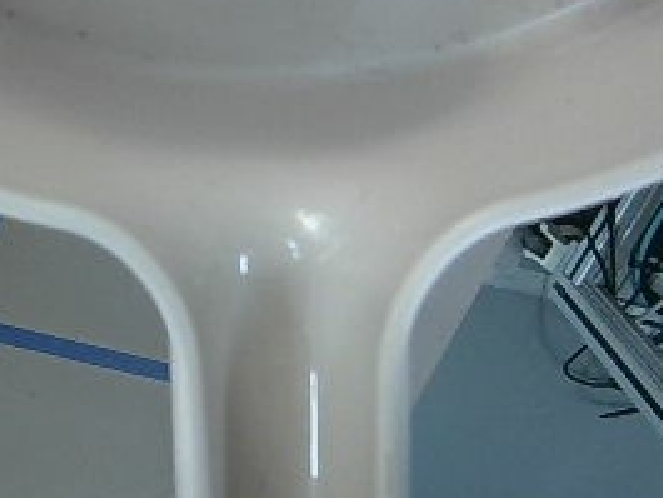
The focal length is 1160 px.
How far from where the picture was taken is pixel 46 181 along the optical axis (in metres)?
0.16

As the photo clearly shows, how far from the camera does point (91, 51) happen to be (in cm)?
21.0

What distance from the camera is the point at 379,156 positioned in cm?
18.1

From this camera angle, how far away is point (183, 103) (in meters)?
0.20

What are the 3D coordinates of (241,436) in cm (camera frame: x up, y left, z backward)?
(-2.5, 1.2, -15.6)

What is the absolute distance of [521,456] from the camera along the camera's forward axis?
180.4cm

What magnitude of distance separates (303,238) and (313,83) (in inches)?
1.93

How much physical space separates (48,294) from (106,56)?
0.31m

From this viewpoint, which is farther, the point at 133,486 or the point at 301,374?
the point at 133,486

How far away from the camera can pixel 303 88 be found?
0.680 feet

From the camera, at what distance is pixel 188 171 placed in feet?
0.56

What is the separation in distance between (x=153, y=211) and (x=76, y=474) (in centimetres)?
42.7

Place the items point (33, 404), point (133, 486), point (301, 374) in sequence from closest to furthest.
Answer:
1. point (301, 374)
2. point (33, 404)
3. point (133, 486)

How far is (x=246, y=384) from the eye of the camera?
158mm

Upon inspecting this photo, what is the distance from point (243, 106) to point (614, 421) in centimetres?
169.5

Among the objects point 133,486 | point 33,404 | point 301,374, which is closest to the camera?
point 301,374

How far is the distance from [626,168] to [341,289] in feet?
0.14

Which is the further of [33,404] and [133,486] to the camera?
[133,486]

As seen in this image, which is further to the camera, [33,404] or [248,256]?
[33,404]

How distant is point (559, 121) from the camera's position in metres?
0.18

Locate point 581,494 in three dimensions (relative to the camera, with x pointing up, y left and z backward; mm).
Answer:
(-380, -384, -1879)

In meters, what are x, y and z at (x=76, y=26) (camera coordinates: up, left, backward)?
(0.041, 0.047, -0.211)

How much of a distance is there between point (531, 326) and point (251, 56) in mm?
1510
